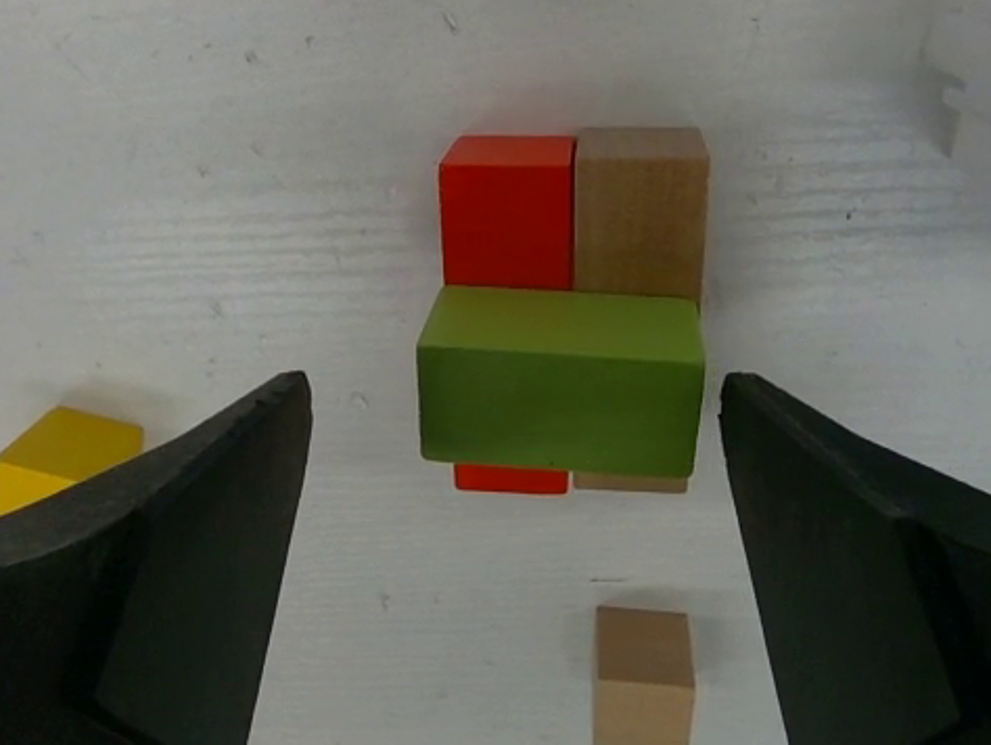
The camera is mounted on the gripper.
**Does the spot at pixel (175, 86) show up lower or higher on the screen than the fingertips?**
higher

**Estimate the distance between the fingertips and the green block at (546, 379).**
roughly 0.7 cm

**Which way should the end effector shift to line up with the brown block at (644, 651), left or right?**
right

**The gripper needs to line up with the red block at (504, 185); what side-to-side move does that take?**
left: 0.3 cm

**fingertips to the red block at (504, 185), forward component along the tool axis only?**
roughly 3.1 cm

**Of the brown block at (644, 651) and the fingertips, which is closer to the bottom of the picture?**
the brown block at (644, 651)

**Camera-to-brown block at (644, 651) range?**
roughly 21.0 cm

